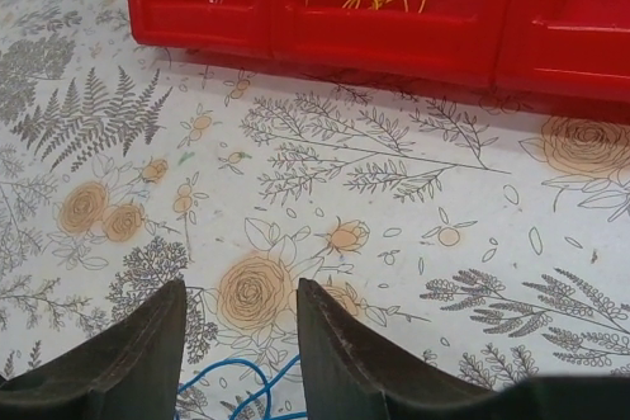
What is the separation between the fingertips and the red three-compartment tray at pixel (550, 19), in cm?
Measured at the fingertips, my distance to the red three-compartment tray at pixel (550, 19) is 17.6 centimeters.
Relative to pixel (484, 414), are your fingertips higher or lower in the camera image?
The fingertips are higher in the camera image.
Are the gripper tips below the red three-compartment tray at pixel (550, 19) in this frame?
Yes.
